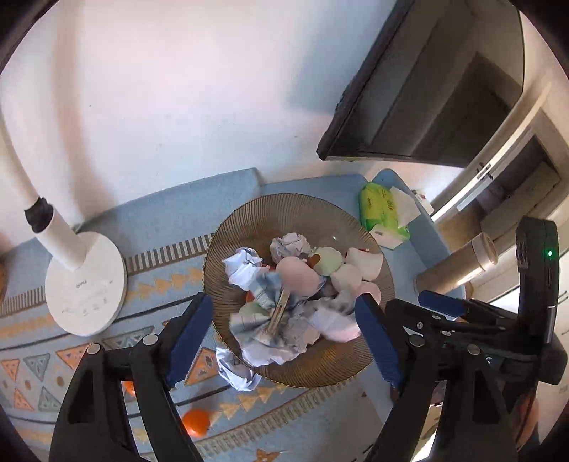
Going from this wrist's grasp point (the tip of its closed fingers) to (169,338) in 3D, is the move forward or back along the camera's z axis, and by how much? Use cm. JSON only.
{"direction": "back", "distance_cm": 5.9}

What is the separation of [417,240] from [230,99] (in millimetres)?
496

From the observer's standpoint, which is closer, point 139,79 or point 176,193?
point 139,79

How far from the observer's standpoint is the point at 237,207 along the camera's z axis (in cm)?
35.9

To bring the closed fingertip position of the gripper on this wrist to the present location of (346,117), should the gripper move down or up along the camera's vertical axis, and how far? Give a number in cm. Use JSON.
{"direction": "up", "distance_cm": 16.6}

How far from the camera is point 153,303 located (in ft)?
0.811

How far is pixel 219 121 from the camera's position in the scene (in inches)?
9.78

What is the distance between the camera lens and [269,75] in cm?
21.6

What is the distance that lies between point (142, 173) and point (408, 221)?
0.464 metres

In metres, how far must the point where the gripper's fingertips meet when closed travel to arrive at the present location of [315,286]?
0.133

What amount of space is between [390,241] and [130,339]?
0.491 metres

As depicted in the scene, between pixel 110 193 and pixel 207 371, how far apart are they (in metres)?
0.282

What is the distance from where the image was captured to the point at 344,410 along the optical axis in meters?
0.243

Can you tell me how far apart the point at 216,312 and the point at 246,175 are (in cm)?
23.4

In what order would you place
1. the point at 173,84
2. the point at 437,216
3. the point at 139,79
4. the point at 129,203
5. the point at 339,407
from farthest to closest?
the point at 437,216 > the point at 129,203 > the point at 339,407 > the point at 173,84 > the point at 139,79

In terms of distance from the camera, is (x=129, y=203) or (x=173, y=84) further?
(x=129, y=203)

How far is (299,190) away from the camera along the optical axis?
1.450ft

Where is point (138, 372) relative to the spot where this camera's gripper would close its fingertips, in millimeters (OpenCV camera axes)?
(-49, 11, -78)

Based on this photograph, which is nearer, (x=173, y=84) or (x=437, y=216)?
(x=173, y=84)

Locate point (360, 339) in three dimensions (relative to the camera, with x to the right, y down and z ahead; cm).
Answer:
(10.9, 14.1, 26.6)

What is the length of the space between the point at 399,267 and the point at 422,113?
0.316m

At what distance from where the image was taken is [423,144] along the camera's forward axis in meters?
0.330

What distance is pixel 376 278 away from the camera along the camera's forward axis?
310 mm

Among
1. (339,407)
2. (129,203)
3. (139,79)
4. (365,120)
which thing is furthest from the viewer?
(129,203)

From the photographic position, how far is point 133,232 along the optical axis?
0.281 metres

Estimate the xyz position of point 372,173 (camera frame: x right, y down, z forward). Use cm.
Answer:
(26.5, -19.1, 58.7)

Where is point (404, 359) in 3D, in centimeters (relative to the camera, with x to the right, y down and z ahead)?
(4.6, 4.5, 6.3)
